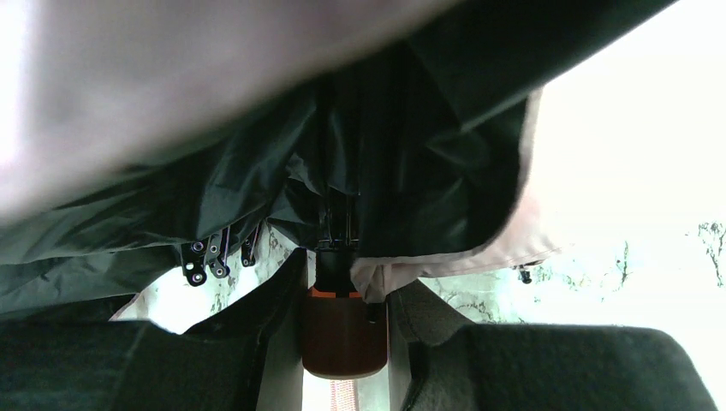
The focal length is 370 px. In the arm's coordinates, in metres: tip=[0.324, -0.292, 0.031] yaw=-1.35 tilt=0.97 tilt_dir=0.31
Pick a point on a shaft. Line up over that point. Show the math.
Shaft: pixel (337, 214)
Where the gripper would land: (354, 255)
Offset right in the picture ~ 0.004 m
Offset up in the picture ~ 0.014 m
Picture right, in the arm's axes = (cos(yaw), sin(yaw)) = (cos(-1.35), sin(-1.35)) = (0.219, -0.976)
Picture up, in the arm's axes = (-sin(yaw), cos(yaw)) = (0.976, 0.219)
Move = offset right * picture right + offset up * picture up = 0.004 * (0.219, -0.976) + 0.014 * (0.976, 0.219) = (0.015, -0.001) m
Target = tip + move = (0.324, -0.292) + (0.015, -0.001) = (0.339, -0.293) m
Length of the move = sqrt(0.015**2 + (-0.001)**2) = 0.015 m
Lined up before moving (within 0.02 m)? 0.015 < 0.02, so yes
